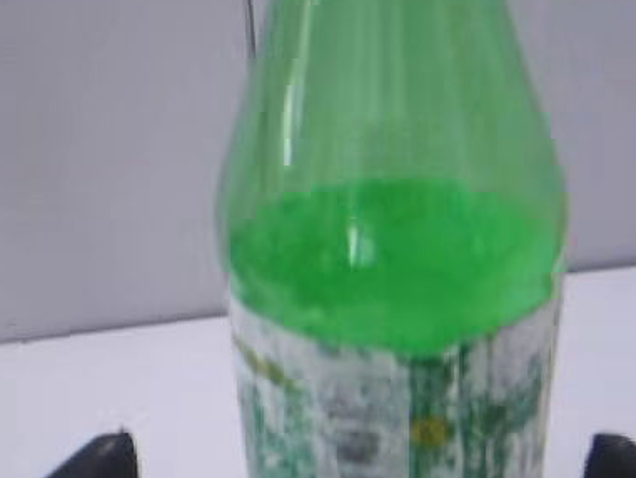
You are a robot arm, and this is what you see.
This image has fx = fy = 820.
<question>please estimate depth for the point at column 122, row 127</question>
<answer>It's 39.1 centimetres away.</answer>
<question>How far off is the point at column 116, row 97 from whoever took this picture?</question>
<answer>It's roughly 38.5 centimetres from the lens.</answer>
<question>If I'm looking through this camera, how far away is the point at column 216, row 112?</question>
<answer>It's roughly 39.5 centimetres from the lens.</answer>
